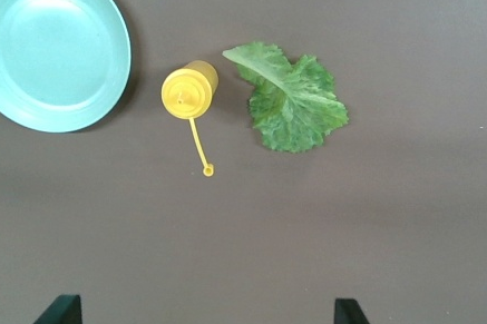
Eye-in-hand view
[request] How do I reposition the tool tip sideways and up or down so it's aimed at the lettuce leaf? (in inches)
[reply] 3.3 inches right / 2.8 inches up
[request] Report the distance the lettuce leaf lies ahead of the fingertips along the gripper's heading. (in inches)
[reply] 14.8 inches
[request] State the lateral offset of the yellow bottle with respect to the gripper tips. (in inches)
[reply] 1.3 inches left
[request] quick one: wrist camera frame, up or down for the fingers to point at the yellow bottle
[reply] up
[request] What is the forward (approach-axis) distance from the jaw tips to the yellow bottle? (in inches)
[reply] 9.5 inches
